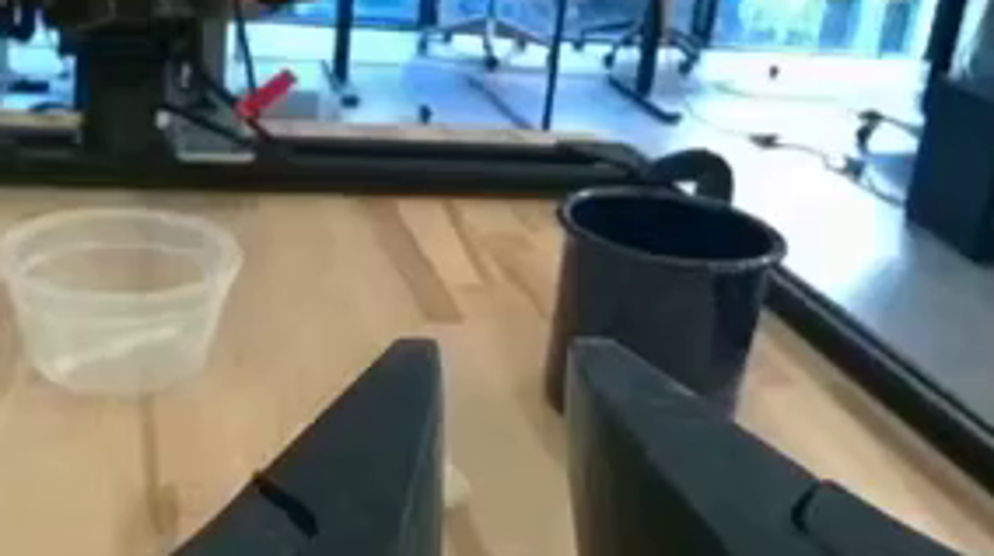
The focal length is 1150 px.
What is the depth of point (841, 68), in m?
4.812
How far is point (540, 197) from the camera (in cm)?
81.4
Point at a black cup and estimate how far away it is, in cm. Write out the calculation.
Pixel: (624, 264)
Opposite edges: (562, 273), (764, 294)
Apparent span = √((764 - 562)² + (294 - 273)²) = 203 px
True span ≈ 8.4 cm
Distance from the camera = focal length × true span / apparent span = 1150 × 8.4 / 203 = 47.6 cm
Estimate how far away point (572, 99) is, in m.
4.212
